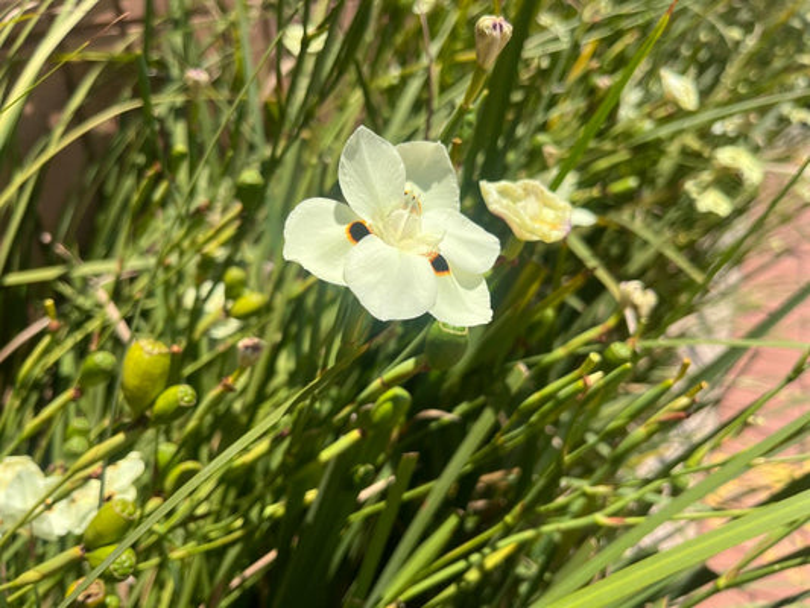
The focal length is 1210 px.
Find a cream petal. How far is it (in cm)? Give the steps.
Location: (389, 280)
Endpoints: (347, 256), (432, 304)
Size in the image = sqrt((432 - 347)^2 + (304 - 256)^2) = 98 px
Physical size ≈ 2.6 cm
Distance from the camera = focal length * physical size / size in the image = 1210 * 2.6 / 98 = 32.1 cm
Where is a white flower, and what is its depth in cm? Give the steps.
Location: (397, 234)
Endpoints: (339, 180), (491, 310)
Size in the image = sqrt((491 - 339)^2 + (310 - 180)^2) = 200 px
Physical size ≈ 5.7 cm
Distance from the camera = focal length * physical size / size in the image = 1210 * 5.7 / 200 = 34.5 cm
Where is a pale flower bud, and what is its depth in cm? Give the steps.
Location: (529, 209)
Endpoints: (479, 184), (570, 228)
Size in the image = sqrt((570 - 479)^2 + (228 - 184)^2) = 101 px
Physical size ≈ 3.4 cm
Distance from the camera = focal length * physical size / size in the image = 1210 * 3.4 / 101 = 40.7 cm
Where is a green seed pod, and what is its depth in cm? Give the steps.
Location: (145, 373)
Endpoints: (134, 415), (152, 339)
Size in the image = sqrt((152 - 134)^2 + (415 - 339)^2) = 78 px
Physical size ≈ 2.3 cm
Distance from the camera = focal length * physical size / size in the image = 1210 * 2.3 / 78 = 35.7 cm
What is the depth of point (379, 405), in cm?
39.8
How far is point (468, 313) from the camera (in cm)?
34.1
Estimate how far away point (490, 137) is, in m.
0.486
